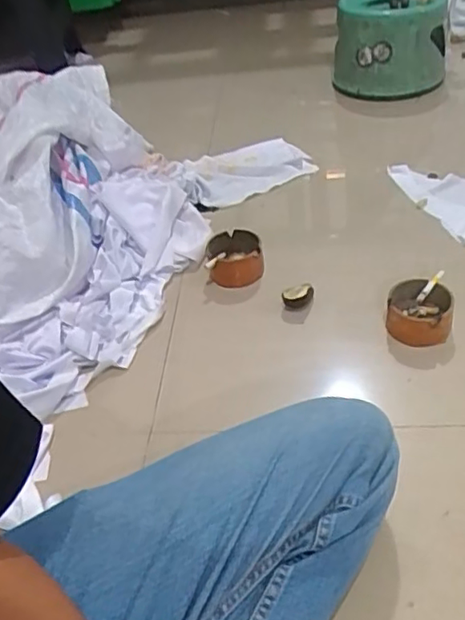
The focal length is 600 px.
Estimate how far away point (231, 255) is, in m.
0.89
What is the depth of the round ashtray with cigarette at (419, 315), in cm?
78.3
